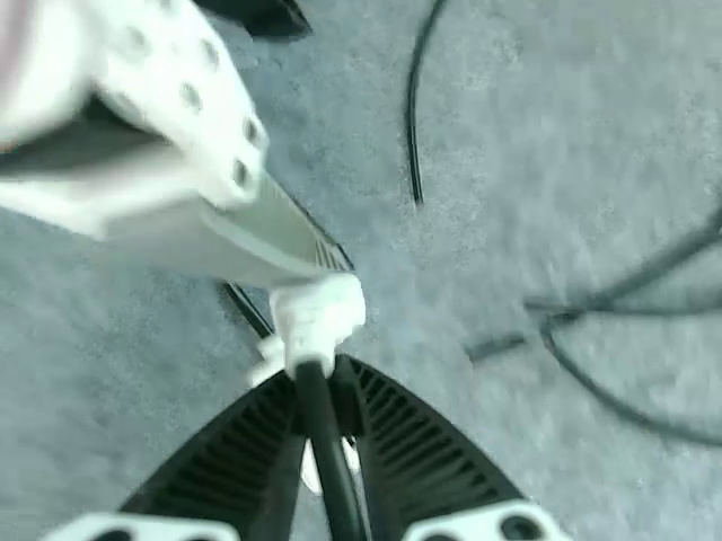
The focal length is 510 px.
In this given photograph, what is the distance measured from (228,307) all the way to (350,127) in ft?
0.296

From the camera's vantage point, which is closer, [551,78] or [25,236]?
[25,236]

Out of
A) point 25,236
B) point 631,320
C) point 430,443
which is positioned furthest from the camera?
point 631,320

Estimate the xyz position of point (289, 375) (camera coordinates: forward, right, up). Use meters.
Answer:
(0.116, -0.019, -0.024)

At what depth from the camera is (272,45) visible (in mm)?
219

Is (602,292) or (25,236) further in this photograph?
(602,292)

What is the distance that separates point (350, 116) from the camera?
0.714 feet

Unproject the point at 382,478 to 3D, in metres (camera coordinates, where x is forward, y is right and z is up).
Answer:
(0.089, 0.002, -0.036)

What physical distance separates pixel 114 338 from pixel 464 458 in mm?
152

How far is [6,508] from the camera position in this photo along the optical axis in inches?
6.96

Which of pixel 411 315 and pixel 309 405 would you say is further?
pixel 411 315

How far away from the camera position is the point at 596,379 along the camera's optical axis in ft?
0.693

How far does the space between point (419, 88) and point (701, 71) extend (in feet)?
0.462

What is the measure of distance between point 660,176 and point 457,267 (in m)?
0.106

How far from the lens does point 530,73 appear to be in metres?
0.233

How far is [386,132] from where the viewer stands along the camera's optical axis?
8.60 inches

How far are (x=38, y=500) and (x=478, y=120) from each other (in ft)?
0.744

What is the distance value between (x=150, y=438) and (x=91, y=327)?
47mm

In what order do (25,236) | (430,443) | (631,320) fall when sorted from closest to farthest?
(430,443) < (25,236) < (631,320)

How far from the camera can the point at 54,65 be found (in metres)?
0.062

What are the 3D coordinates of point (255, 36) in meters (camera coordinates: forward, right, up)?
(0.145, -0.033, 0.067)

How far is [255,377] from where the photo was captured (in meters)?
0.192

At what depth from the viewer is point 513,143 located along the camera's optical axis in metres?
0.226
